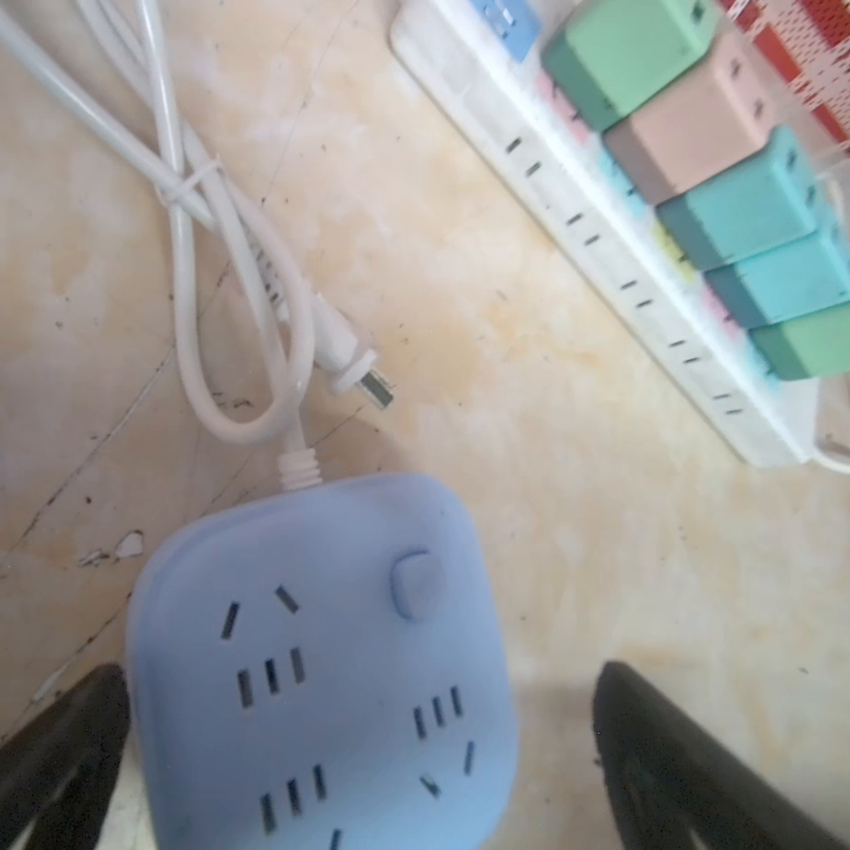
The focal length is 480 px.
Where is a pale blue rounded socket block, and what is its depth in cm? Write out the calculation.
Position in the image: (318, 677)
Opposite edges: (133, 708), (503, 649)
Size in pixels = √((503 - 133)² + (708 - 649)²) = 375 px
Real size ≈ 9.8 cm
Depth = focal length × real size / size in pixels = 480 × 9.8 / 375 = 12.5 cm
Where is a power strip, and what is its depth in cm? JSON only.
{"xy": [455, 40], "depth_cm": 18.3}
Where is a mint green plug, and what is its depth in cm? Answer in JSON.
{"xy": [847, 338], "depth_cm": 22.4}
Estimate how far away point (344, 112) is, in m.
0.183
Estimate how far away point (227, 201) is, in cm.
13.4
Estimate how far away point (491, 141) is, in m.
0.206
